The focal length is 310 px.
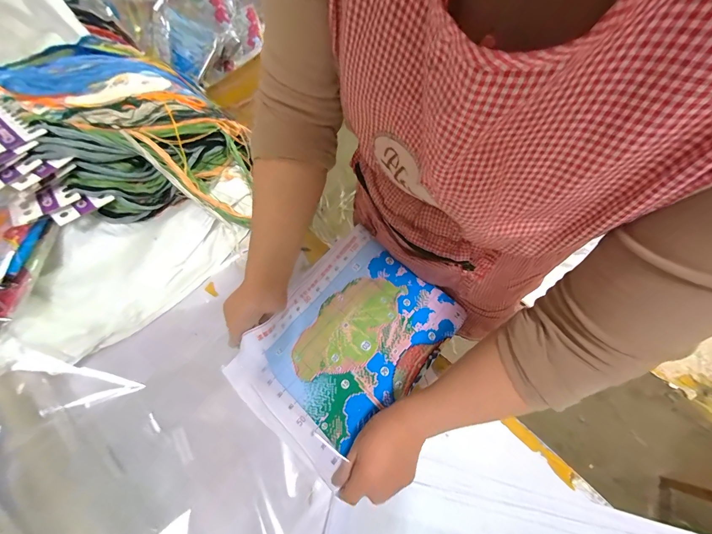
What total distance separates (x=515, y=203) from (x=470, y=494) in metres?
0.424

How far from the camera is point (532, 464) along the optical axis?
451 millimetres

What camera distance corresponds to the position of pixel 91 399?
0.443m

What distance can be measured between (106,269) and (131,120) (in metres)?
0.260

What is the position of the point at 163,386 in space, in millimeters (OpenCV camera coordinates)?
(-292, 181, 471)

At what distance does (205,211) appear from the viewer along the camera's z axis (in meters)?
0.554

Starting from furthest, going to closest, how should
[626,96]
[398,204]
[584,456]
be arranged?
[584,456], [398,204], [626,96]

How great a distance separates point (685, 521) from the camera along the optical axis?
3.617ft

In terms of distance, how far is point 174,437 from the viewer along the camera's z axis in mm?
446

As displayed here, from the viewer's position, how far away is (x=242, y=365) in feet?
1.389

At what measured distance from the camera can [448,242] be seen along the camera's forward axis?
13.46 inches

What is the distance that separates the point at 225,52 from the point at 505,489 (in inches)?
56.53

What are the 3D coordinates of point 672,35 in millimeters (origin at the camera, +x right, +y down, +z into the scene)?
(126, -92, 124)

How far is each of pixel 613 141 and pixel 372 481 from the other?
0.364m

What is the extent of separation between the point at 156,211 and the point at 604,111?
0.637 meters

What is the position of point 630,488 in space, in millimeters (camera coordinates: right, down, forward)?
(912, 736, 1033)

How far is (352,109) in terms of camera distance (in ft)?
0.847

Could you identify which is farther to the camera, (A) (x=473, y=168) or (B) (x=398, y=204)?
(B) (x=398, y=204)

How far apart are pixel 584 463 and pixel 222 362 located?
1.314 meters

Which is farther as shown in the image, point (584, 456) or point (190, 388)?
point (584, 456)

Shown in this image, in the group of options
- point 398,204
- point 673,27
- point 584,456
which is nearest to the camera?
point 673,27

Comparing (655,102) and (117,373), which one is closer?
(655,102)

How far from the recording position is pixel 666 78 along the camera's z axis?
5.14 inches
